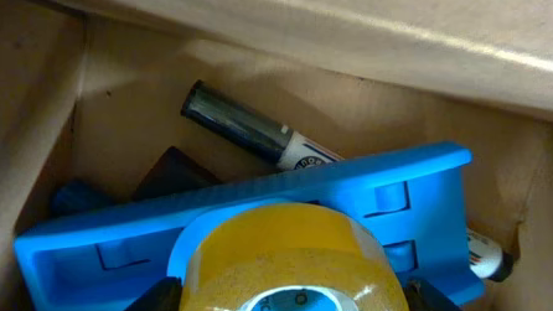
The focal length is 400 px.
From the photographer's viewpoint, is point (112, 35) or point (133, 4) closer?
point (133, 4)

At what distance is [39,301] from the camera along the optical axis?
12.9 centimetres

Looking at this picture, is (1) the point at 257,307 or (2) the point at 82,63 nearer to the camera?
(1) the point at 257,307

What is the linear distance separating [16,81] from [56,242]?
4.8 cm

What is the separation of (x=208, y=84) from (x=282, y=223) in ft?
0.262

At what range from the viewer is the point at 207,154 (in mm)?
154

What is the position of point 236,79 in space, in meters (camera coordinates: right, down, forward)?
(-0.015, -0.028, 0.150)

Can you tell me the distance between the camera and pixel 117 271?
0.439 feet

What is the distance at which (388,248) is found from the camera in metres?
0.136

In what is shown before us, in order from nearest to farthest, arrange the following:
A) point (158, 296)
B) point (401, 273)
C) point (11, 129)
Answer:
point (158, 296) → point (11, 129) → point (401, 273)

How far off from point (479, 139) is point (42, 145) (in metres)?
0.157

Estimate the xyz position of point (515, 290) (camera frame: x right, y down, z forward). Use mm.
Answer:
(97, 55, 158)

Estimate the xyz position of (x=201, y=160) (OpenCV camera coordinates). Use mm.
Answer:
(-28, 2, 155)

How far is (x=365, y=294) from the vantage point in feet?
0.268

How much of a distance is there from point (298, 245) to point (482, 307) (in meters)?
0.131

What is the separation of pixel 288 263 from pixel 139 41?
106mm

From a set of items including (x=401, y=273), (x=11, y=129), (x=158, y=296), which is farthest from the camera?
(x=401, y=273)

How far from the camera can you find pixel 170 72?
14.9 centimetres

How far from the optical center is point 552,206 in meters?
0.147

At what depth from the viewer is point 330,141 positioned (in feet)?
0.506

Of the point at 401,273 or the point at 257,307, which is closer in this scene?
the point at 257,307

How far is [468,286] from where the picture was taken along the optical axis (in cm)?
13.1

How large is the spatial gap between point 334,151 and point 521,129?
0.075 metres
